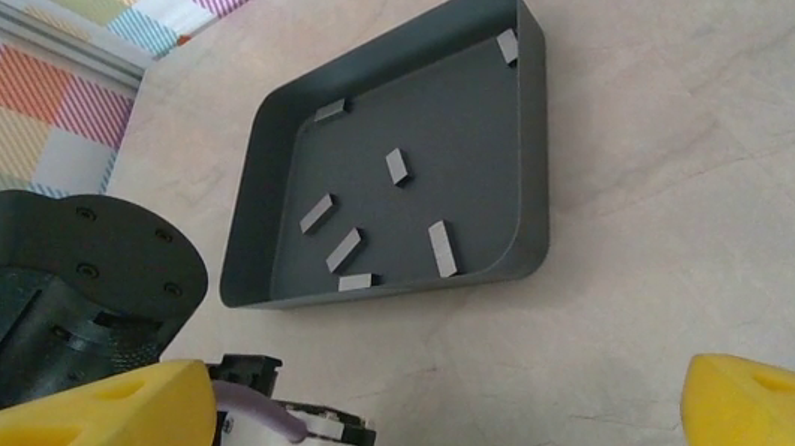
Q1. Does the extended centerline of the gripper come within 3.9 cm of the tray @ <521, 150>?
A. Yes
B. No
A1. B.

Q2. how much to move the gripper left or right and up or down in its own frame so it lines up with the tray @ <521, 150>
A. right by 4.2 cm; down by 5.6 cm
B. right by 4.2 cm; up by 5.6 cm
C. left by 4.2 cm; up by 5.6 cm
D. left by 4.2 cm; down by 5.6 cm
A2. A.

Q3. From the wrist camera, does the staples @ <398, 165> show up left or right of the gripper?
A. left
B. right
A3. A.

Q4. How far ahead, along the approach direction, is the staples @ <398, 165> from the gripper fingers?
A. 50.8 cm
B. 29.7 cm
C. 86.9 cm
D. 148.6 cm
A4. B.

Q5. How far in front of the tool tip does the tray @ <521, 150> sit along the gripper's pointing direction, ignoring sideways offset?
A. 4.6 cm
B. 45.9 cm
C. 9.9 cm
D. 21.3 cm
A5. D.

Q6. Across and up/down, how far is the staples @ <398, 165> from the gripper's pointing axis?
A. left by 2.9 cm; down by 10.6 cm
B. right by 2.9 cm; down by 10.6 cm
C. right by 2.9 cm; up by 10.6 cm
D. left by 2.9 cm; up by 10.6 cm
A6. A.

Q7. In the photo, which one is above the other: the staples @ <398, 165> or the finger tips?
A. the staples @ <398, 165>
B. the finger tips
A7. A.

